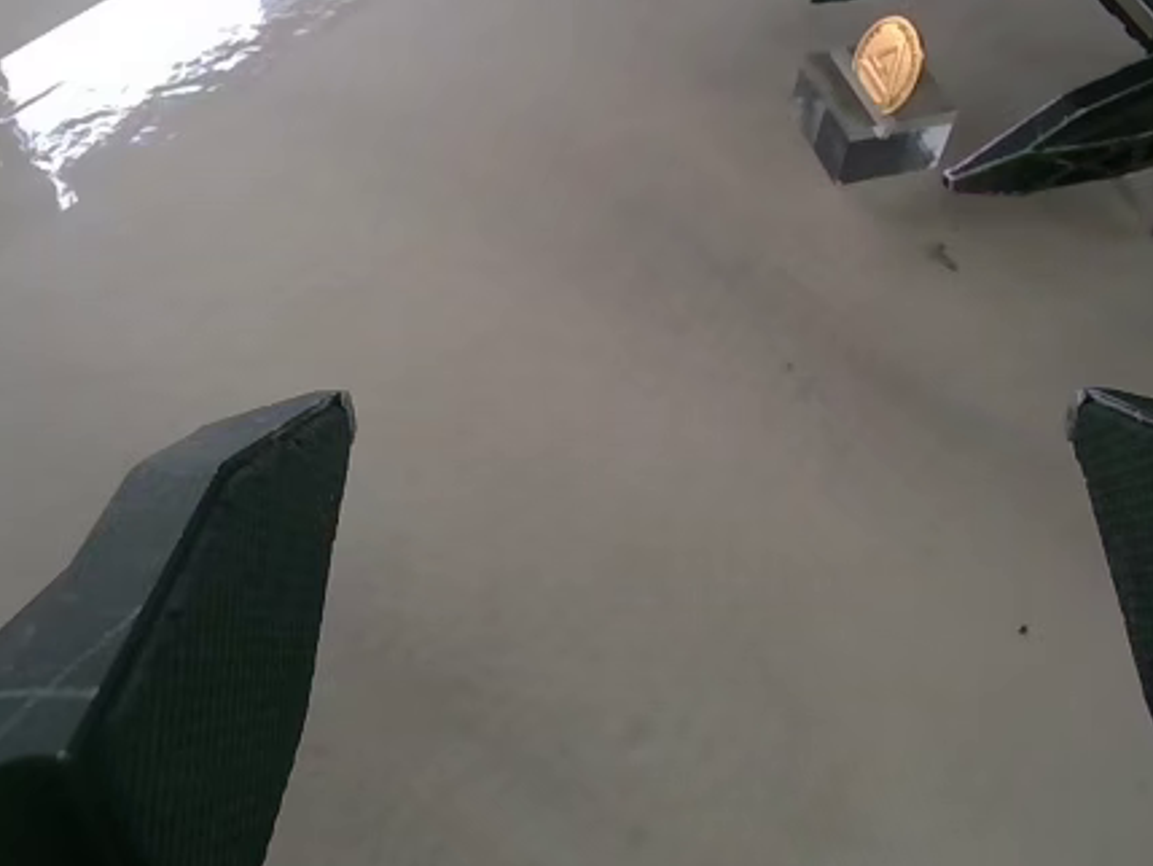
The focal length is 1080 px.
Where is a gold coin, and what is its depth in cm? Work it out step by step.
Position in the image: (893, 52)
Edge pixels: (864, 89), (917, 36)
Size in the image = √((917 − 864)² + (89 − 36)²) = 75 px
Actual size ≈ 1.8 cm
Depth = focal length × actual size ÷ size in the image = 1080 × 1.8 ÷ 75 = 25.9 cm
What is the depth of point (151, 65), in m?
0.292
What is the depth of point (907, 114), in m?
0.256
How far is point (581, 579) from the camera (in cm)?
20.7
